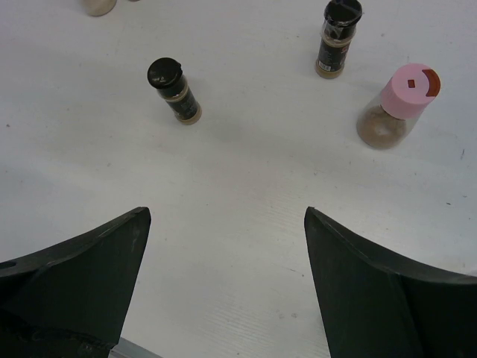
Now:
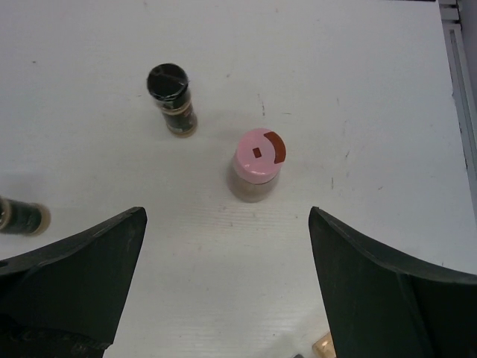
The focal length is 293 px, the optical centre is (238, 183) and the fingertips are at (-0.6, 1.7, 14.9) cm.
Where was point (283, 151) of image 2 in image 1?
[437, 86]
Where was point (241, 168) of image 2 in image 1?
[389, 97]
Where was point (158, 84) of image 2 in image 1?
[336, 10]
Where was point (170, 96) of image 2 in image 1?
[343, 23]
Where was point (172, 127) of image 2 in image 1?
[322, 64]
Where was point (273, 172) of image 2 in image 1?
[421, 104]
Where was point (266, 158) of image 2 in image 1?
[419, 90]
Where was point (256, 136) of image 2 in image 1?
[413, 69]
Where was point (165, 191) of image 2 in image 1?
[298, 119]
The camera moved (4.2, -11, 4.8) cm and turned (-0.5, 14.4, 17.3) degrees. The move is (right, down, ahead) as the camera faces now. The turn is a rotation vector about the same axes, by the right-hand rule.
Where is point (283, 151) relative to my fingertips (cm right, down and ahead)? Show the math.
In image 1: (437, 86)
Lens distortion: small
Corrected for the turn = (437, 86) rotated by (0.5, -14.4, -17.3) degrees = (312, 55)
Parallax in y = 55 − 151 = -96 px
Pixels from centre = 55 − 183 = -128 px
Depth = (focal length × move down − pixels from centre × move ahead) / parallax = (293 × (-11) − (-128) × 4.8) / (-96) = (-3223 − (-614.4)) / (-96) = -2608.6 / (-96) = 27.2 cm
Right of the camera = (x − centre x) × depth / focal length = (283 − 238) × 27.2 / 293 = 4.2 cm
Down from the camera = (y − centre y) × depth / focal length = (151 − 183) × 27.2 / 293 = -3.0 cm
From the fingertips = (right, down, depth) − fingertips = (4.2, -3.0, 27.2) − (-0.6, 1.7, 14.9) = (4.8, -4.7, 12.3) cm
Between the fingers? no
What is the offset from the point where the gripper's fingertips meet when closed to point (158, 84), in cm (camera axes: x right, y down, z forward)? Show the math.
In image 1: (336, 10)
Lens distortion: small
Corrected for the turn = (336, 10) rotated by (0.5, -14.4, -17.3) degrees = (206, 2)
Parallax in y = 2 − 84 = -82 px
Pixels from centre = 2 − 183 = -181 px
Depth = (focal length × move down − pixels from centre × move ahead) / parallax = (293 × (-11) − (-181) × 4.8) / (-82) = (-3223 − (-868.8)) / (-82) = -2354.2 / (-82) = 28.7 cm
Right of the camera = (x − centre x) × depth / focal length = (158 − 238) × 28.7 / 293 = -7.8 cm
Down from the camera = (y − centre y) × depth / focal length = (84 − 183) × 28.7 / 293 = -9.7 cm
From the fingertips = (right, down, depth) − fingertips = (-7.8, -9.7, 28.7) − (-0.6, 1.7, 14.9) = (-7.2, -11.4, 13.8) cm
Between the fingers? no
